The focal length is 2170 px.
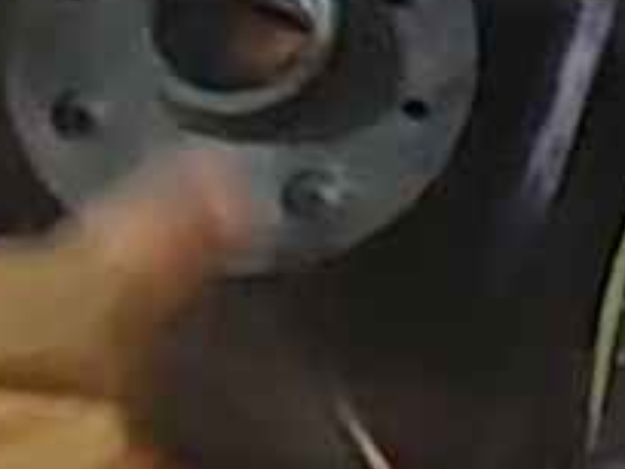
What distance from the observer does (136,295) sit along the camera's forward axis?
0.369 metres

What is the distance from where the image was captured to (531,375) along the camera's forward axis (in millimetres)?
516

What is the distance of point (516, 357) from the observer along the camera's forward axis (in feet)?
1.696

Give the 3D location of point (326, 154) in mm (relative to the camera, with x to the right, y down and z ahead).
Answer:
(3, -17, 450)

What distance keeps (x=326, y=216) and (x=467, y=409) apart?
0.301ft

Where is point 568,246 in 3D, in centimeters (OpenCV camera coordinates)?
(6.2, 0.3, 52.1)

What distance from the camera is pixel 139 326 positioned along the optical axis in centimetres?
35.9

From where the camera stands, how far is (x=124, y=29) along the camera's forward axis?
0.453 metres

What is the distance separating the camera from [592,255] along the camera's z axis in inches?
20.57

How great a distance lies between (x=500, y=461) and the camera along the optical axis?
0.510 m

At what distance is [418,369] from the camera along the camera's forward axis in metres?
0.512

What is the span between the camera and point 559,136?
52.1 centimetres

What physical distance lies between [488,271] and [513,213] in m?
0.015

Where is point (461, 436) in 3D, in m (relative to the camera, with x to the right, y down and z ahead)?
(0.035, 0.047, 0.509)
